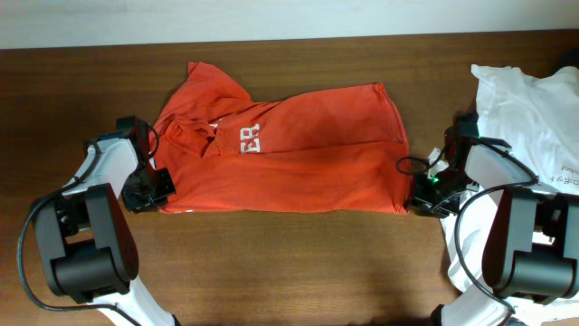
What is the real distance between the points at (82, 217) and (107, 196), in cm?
6.4
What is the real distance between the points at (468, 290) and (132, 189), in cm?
60.8
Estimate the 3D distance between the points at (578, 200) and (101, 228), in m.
0.564
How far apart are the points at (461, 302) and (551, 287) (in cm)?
17.7
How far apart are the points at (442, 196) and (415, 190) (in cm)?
5.3
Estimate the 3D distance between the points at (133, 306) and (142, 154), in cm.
26.4
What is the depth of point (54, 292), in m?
0.488
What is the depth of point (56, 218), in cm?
48.4
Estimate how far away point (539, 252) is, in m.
0.488
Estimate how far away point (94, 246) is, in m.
0.496
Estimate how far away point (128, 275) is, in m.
0.495
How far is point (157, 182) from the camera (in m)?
0.816
